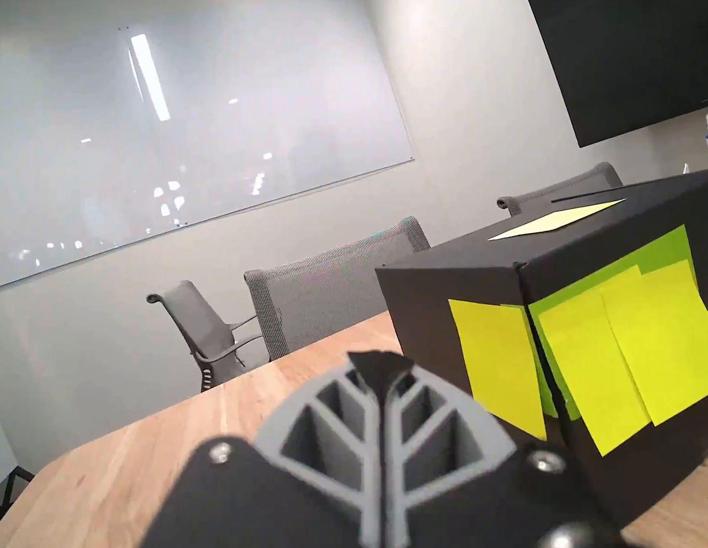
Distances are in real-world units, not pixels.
- pixel (615,129) → pixel (303,94) length: 6.2 ft
- depth of pixel (615,129): 4.4 ft
- estimated depth of pixel (342,22): 9.0 ft
